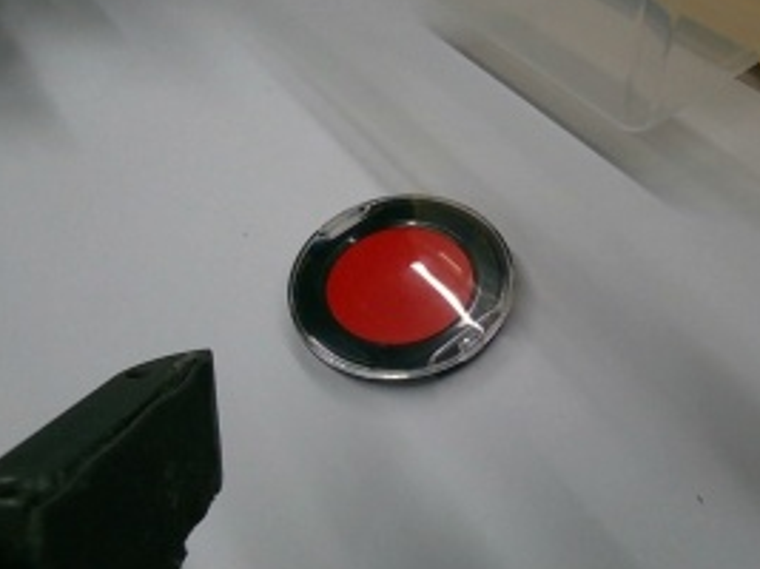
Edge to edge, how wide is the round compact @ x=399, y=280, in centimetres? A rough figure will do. Close to 6 centimetres.
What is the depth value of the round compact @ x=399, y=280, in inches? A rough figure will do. 7 inches.
